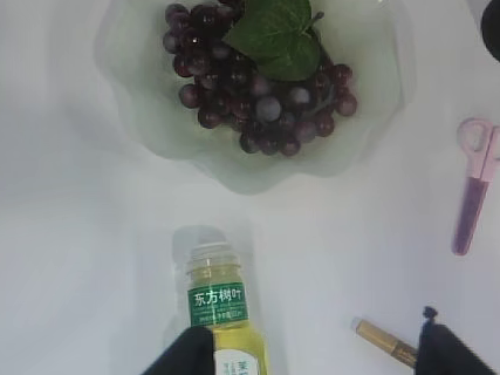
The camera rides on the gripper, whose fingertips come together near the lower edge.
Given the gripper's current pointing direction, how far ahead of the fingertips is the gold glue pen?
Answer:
28.5 cm
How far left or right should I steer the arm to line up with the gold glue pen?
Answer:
right by 7.0 cm
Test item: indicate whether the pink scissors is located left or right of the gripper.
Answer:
right
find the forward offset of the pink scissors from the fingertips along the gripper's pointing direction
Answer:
39.9 cm
